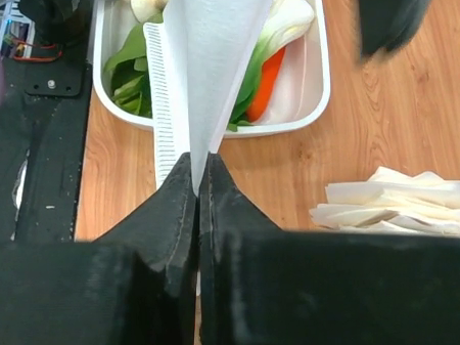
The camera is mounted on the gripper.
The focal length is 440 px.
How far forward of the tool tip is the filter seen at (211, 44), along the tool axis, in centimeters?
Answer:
2.9 cm
